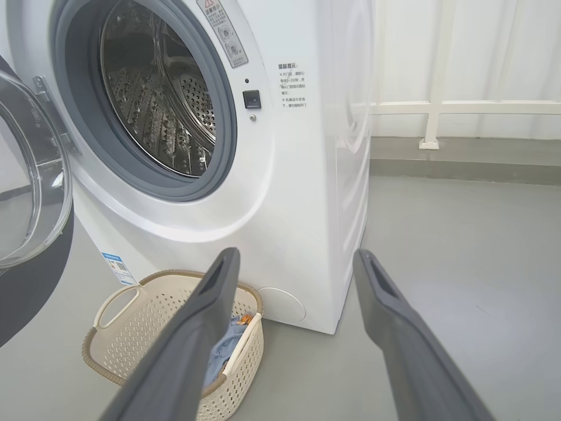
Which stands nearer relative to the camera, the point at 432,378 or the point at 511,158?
the point at 432,378

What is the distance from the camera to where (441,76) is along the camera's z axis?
41.10 inches

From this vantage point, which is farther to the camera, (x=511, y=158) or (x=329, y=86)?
(x=511, y=158)

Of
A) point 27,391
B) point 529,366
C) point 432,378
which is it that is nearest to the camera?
point 432,378

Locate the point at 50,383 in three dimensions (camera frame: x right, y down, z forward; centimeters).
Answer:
(-48.9, 36.6, 57.2)

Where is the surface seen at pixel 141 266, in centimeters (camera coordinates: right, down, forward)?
(-33.4, 13.3, 68.2)

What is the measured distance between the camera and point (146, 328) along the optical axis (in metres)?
0.60

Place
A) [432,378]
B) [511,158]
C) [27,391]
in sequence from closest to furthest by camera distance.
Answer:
[432,378]
[27,391]
[511,158]

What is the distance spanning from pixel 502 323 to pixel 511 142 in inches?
35.31

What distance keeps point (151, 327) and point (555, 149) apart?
1454mm

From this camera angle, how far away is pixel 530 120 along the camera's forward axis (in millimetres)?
1115

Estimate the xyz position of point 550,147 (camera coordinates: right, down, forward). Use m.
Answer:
(1.022, -0.243, 1.052)

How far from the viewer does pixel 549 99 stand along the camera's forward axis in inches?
38.72

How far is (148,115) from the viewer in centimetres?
77.0

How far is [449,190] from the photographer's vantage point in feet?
3.30

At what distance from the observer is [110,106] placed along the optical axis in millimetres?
578

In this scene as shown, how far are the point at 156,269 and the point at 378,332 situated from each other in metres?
0.67

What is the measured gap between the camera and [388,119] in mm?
1260

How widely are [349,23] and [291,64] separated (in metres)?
0.15

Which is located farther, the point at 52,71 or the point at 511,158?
the point at 511,158

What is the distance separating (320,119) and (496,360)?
539 millimetres

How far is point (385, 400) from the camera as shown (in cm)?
45.9

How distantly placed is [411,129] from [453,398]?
1349 mm
